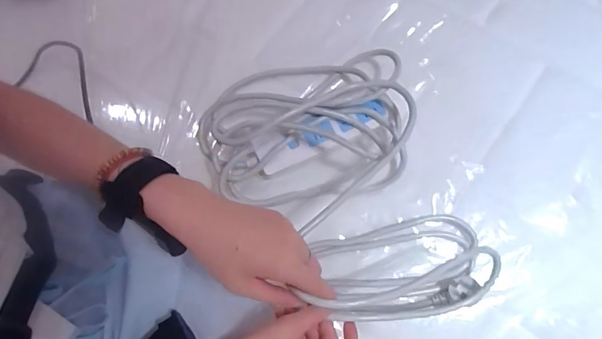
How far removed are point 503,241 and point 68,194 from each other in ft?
1.557

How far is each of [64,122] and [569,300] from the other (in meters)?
0.540

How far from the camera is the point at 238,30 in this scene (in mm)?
563

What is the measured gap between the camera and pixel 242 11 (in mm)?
571

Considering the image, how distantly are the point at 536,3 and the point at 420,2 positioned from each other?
0.167 metres

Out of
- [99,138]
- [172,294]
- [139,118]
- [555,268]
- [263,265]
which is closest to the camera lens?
[263,265]

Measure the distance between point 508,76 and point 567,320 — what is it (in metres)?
0.299

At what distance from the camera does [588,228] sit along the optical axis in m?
0.483

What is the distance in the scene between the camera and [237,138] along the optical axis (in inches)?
18.61

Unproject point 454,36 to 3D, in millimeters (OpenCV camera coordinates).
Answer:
(200, -174, 544)

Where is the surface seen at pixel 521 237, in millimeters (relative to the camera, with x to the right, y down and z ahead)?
(251, 77, 475)

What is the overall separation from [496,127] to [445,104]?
0.069m

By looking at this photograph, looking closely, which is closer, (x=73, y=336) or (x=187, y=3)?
(x=73, y=336)

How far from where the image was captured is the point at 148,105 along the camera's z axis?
545 mm

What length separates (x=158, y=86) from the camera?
1.793 feet

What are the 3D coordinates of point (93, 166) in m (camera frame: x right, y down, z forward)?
(-0.170, -0.002, 0.339)

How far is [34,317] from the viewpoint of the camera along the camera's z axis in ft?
1.091

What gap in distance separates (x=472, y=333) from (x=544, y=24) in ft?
1.378

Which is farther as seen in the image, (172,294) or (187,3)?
(187,3)

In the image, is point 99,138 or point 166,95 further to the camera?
point 166,95

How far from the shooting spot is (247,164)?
494 millimetres

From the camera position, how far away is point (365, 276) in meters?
0.469

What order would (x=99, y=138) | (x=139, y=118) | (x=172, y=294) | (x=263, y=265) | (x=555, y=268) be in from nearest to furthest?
1. (x=263, y=265)
2. (x=99, y=138)
3. (x=172, y=294)
4. (x=555, y=268)
5. (x=139, y=118)
